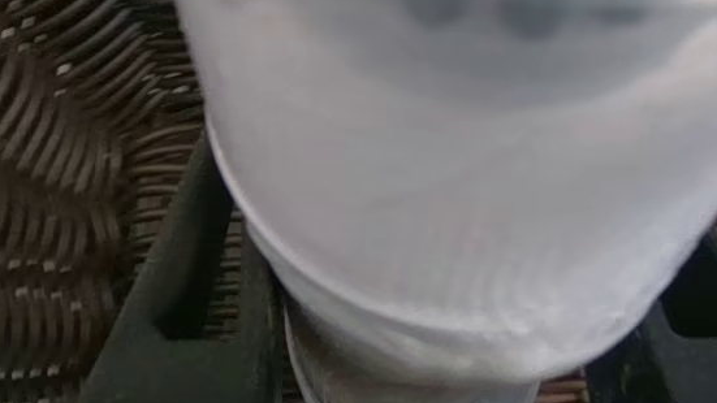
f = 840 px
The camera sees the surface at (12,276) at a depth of 16 centimetres.
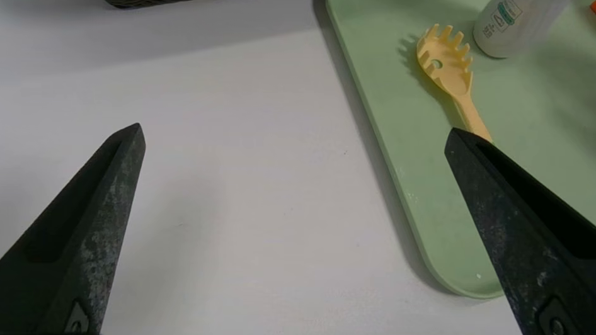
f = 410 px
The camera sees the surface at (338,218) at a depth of 27 centimetres.
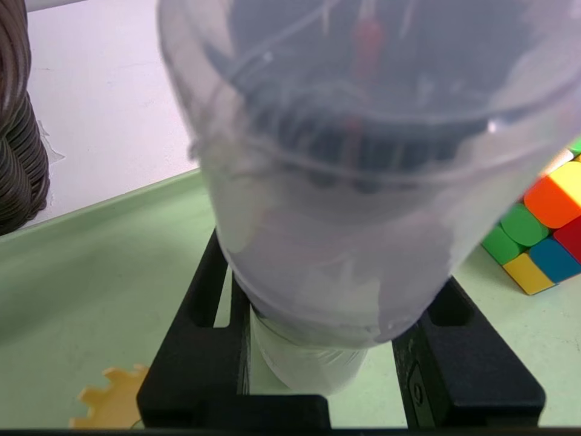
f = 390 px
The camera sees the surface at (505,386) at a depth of 8 centimetres.
